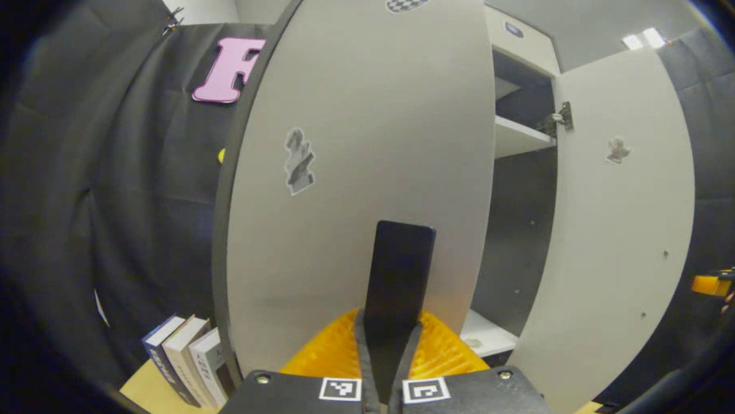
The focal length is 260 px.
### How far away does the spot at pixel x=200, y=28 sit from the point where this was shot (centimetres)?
60.1

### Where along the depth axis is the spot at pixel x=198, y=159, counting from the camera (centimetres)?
63.1

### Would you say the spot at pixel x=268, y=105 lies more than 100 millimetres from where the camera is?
Yep.

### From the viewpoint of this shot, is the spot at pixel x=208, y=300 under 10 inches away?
Nope.

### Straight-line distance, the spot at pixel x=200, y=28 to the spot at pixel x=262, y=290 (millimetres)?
1120

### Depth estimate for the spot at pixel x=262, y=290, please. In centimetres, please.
17.9

